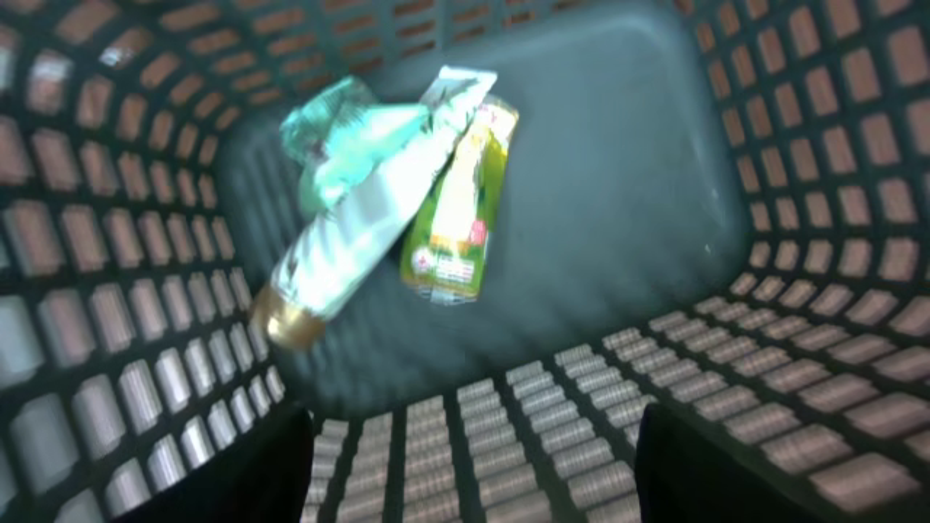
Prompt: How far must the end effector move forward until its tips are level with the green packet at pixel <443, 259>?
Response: 19.6 cm

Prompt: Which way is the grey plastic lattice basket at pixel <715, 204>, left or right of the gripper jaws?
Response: right

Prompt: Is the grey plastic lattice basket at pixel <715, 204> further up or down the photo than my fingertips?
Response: up

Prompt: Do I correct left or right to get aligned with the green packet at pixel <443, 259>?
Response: left

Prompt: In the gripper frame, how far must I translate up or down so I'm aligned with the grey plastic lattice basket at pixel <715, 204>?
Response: down 4.5 cm

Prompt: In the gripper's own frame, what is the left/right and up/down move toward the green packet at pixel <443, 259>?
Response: left 1.4 cm, down 5.6 cm

